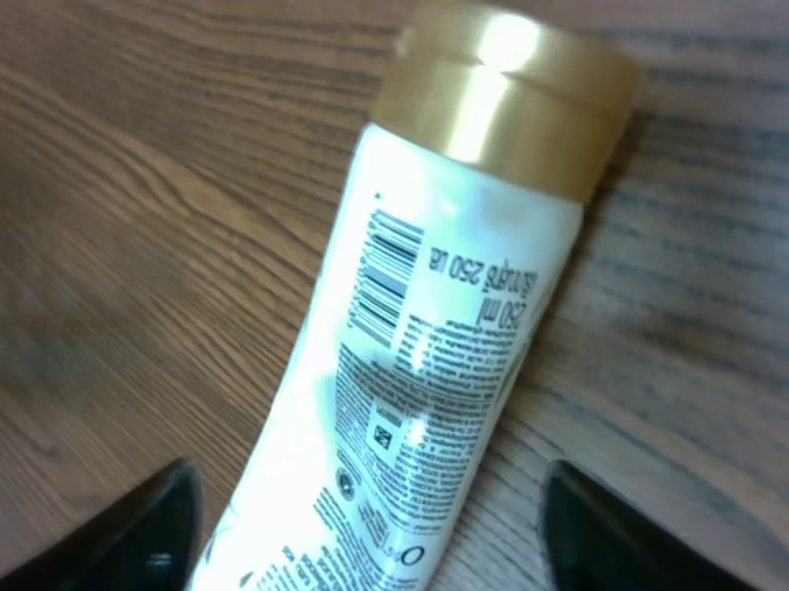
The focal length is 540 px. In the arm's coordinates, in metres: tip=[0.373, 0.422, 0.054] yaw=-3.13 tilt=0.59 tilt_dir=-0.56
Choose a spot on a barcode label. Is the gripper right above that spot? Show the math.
Barcode label: pixel (393, 237)
Where the gripper would land: (407, 455)
Offset right in the picture ≈ -0.001 m
Offset up in the picture ≈ 0.044 m
Picture right, in the arm's axes = (cos(yaw), sin(yaw)) = (cos(-3.13), sin(-3.13)) = (-1.000, -0.012)
Picture up, in the arm's axes = (-sin(yaw), cos(yaw)) = (0.012, -1.000)
Move = offset right * picture right + offset up * picture up = -0.001 * (-1.000, -0.012) + 0.044 * (0.012, -1.000) = (0.002, -0.044) m
Target = tip + move = (0.373, 0.422) + (0.002, -0.044) = (0.375, 0.378) m
Length of the move = sqrt(0.002^2 + (-0.044)^2) = 0.044 m
Lined up (within 0.02 m)? 0.044 >= 0.02, so no
